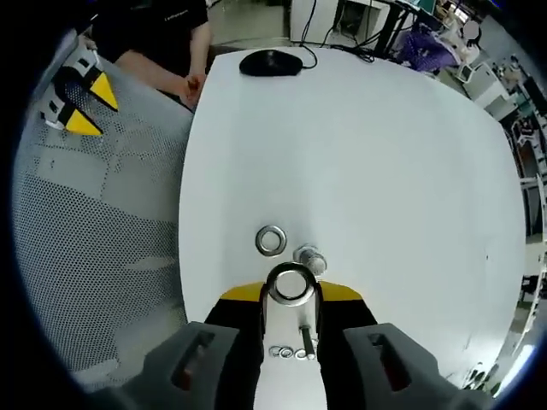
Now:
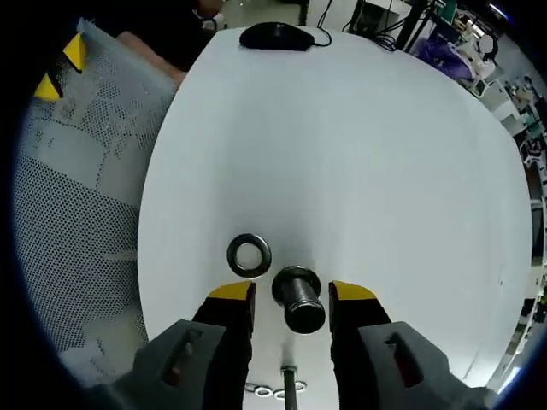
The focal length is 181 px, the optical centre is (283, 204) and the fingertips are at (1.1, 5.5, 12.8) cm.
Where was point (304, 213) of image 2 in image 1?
[307, 208]
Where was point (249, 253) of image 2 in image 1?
[271, 239]
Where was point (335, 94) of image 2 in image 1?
[323, 114]
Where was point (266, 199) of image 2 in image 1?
[279, 200]
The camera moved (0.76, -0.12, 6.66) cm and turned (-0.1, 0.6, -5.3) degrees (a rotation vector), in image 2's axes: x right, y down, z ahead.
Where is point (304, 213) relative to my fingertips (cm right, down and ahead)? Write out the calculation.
Same point in image 1: (307, 208)
Lens distortion: small
Without the rotation = (307, 208) rotated by (0.1, -0.6, 5.3) degrees = (305, 210)
Disparity in y = 210 − 213 = -3 px, too small to triangulate
Depth by eye ≈ 15.1 cm
Right of the camera = (x − centre x) × depth / focal length = (304 − 283) × 15.1 / 181 = 1.8 cm
Down from the camera = (y − centre y) × depth / focal length = (213 − 204) × 15.1 / 181 = 0.8 cm
Offset = (right, down, depth) − fingertips = (1.8, 0.8, 15.1) − (1.1, 5.5, 12.8) = (0.7, -4.7, 2.3) cm
Is that point where the fingertips would close? no
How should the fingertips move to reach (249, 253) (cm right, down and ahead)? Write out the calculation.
Same point in image 1: (271, 239)
Lens distortion: small
Without the rotation = (271, 239) rotated by (0.1, -0.6, 5.3) degrees = (266, 237)
Disparity in x = 266 − 249 = 17 px
Pixels from centre = 266 − 283 = -17 px
Depth = (focal length × move right − pixels from centre × move ahead) / disparity = (181 × 0.76 − (-17) × 6.66) / 17 = (137.56 − (-113.22)) / 17 = 250.78 / 17 = 14.8 cm
Right of the camera ≈ -2.9 cm
Down from the camera ≈ 4.2 cm
Offset = (right, down, depth) − fingertips = (-2.9, 4.2, 14.8) − (1.1, 5.5, 12.8) = (-4.0, -1.3, 2.0) cm
Is that point where the fingertips would close? no
